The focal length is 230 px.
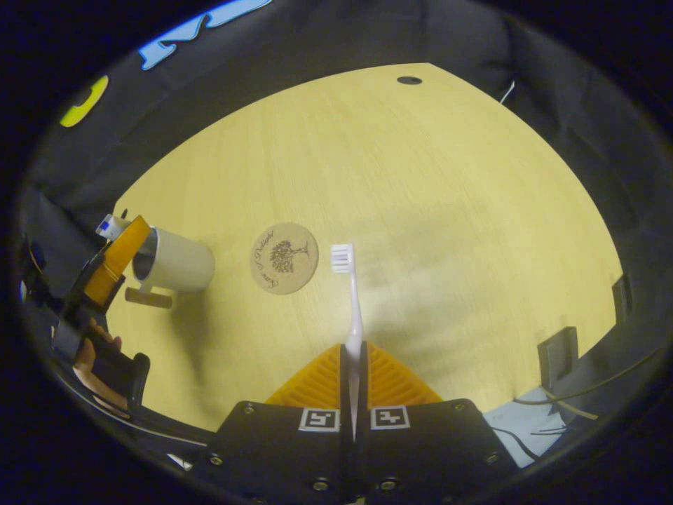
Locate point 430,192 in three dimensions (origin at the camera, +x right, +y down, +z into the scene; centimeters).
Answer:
(11.8, -8.8, 26.1)

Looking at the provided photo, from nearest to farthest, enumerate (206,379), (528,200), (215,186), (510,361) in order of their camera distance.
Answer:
(510,361), (528,200), (206,379), (215,186)

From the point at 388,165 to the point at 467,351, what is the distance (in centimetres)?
28.9

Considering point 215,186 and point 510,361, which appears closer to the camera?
point 510,361

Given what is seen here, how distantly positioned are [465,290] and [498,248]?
0.07 m

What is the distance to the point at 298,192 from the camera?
0.31 metres

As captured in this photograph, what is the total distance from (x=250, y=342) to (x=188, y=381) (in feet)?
0.64

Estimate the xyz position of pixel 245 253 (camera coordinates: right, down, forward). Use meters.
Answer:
(-0.132, 0.001, 0.307)

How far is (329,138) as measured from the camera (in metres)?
0.33

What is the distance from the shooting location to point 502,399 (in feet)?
0.53

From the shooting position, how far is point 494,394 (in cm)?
16.7

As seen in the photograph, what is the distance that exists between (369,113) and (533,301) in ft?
1.38

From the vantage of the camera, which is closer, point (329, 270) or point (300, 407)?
point (300, 407)

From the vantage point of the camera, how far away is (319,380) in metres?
0.10

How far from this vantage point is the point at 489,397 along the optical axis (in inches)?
6.61

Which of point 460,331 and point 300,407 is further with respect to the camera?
point 460,331

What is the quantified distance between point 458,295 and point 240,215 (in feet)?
1.08

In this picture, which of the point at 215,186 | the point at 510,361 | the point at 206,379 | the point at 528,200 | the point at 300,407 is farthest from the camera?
the point at 215,186

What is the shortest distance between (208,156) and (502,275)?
616mm

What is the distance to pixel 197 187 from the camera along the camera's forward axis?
1.297ft

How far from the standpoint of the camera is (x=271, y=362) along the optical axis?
0.819ft

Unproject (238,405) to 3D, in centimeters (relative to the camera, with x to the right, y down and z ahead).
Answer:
(-4.1, 6.9, 6.4)

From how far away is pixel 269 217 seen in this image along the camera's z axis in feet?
1.03
